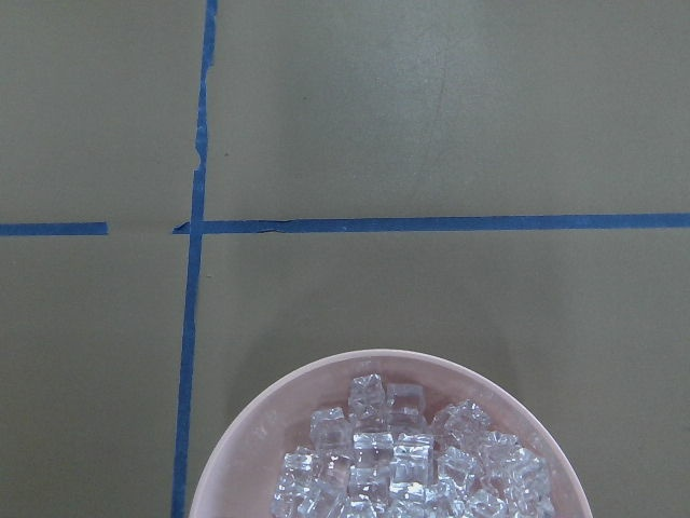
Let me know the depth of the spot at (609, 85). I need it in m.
0.368
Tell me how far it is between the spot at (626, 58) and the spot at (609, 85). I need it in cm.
2.5
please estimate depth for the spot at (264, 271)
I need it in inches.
14.7
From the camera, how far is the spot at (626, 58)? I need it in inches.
14.6
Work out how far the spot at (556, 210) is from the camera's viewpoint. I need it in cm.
35.9
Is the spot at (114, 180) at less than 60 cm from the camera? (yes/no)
yes
